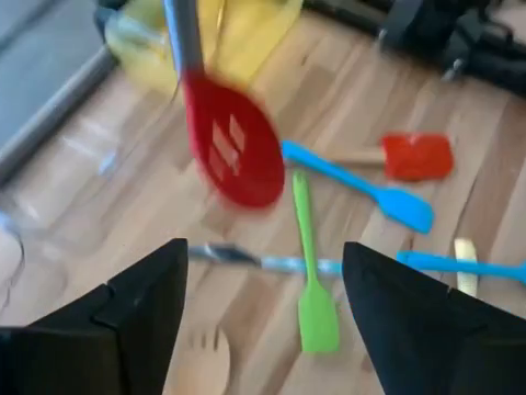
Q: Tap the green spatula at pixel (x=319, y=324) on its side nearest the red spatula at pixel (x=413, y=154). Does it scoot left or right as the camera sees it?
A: Left
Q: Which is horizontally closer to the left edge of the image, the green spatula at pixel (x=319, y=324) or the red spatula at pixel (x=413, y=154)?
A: The green spatula
